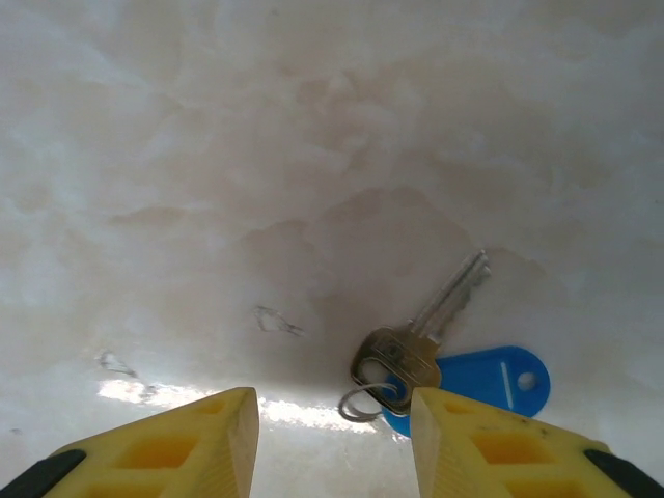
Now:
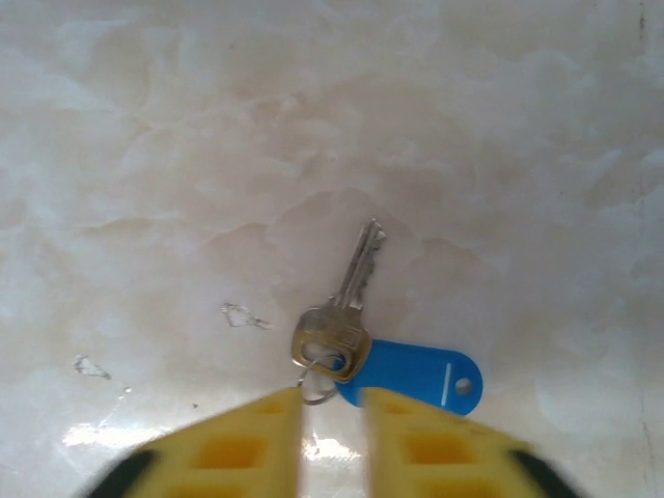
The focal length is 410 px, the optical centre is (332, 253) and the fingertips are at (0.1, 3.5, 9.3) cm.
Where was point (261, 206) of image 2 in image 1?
[301, 202]
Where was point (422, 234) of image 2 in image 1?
[483, 243]
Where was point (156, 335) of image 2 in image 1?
[183, 335]
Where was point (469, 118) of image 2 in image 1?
[551, 107]
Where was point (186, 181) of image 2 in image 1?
[218, 168]
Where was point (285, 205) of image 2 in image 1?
[328, 202]
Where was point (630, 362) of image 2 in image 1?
out of view
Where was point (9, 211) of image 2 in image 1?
[32, 193]
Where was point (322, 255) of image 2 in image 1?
[366, 260]
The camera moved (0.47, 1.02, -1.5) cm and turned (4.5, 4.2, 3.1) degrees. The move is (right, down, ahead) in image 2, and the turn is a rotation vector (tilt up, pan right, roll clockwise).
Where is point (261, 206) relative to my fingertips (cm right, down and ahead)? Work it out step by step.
In image 1: (301, 202)
Lens distortion: small
Without the rotation = (301, 202) rotated by (-4.5, -4.2, -3.1) degrees = (269, 237)
Disparity in y = 237 - 206 = 31 px
Pixels from centre = 237 - 253 = -16 px
Depth = (focal length * move down - pixels from centre * move ahead) / disparity = (410 * 1.02 - (-16) * (-1.5)) / 31 = (418.2 - 24) / 31 = 394.2 / 31 = 12.7 cm
Right of the camera = (x - centre x) * depth / focal length = (261 - 332) * 12.7 / 410 = -2.2 cm
Down from the camera = (y - centre y) * depth / focal length = (206 - 253) * 12.7 / 410 = -1.5 cm
Offset = (right, down, depth) - fingertips = (-2.2, -1.5, 12.7) - (0.1, 3.5, 9.3) = (-2.3, -5.0, 3.4) cm
Would closing now pinch that exact spot? no
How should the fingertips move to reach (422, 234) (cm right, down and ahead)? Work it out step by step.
In image 1: (483, 243)
Lens distortion: small
Without the rotation = (483, 243) rotated by (-4.5, -4.2, -3.1) degrees = (450, 268)
Disparity in y = 268 - 234 = 34 px
Pixels from centre = 268 - 253 = 15 px
Depth = (focal length * move down - pixels from centre * move ahead) / disparity = (410 * 1.02 - 15 * (-1.5)) / 34 = (418.2 - (-22.5)) / 34 = 440.7 / 34 = 13.0 cm
Right of the camera = (x - centre x) * depth / focal length = (422 - 332) * 13.0 / 410 = 2.9 cm
Down from the camera = (y - centre y) * depth / focal length = (234 - 253) * 13.0 / 410 = -0.6 cm
Offset = (right, down, depth) - fingertips = (2.9, -0.6, 13.0) - (0.1, 3.5, 9.3) = (2.8, -4.1, 3.7) cm
Would closing now pinch that exact spot? no
